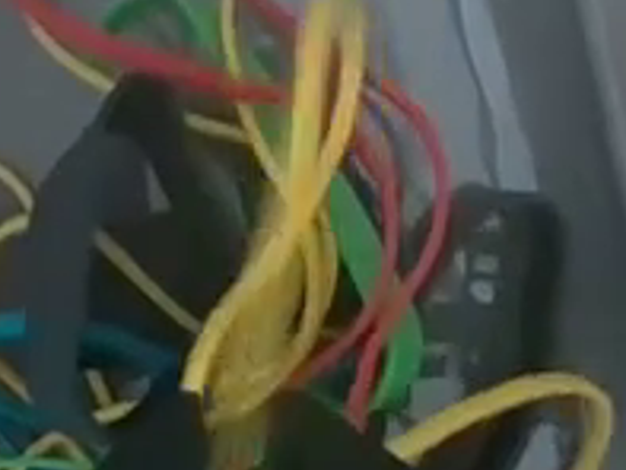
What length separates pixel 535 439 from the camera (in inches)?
6.93

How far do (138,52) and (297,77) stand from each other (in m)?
0.03

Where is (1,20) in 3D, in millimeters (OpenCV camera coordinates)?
(-52, -36, 168)

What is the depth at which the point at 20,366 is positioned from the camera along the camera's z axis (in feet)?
0.52

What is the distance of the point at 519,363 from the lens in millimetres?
170

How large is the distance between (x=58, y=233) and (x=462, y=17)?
0.240 feet

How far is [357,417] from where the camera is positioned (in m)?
0.15

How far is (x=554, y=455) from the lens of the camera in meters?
0.18

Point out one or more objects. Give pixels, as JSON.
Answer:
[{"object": "yellow rubber band", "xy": [243, 360]}]

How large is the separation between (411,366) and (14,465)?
64mm

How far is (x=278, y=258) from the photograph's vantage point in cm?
14.1

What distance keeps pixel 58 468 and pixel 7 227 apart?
39 millimetres

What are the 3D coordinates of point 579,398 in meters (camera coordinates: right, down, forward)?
(0.042, 0.027, 0.178)

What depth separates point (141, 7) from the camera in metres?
0.17

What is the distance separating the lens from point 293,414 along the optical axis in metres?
0.10

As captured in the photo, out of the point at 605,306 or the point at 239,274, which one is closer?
the point at 239,274
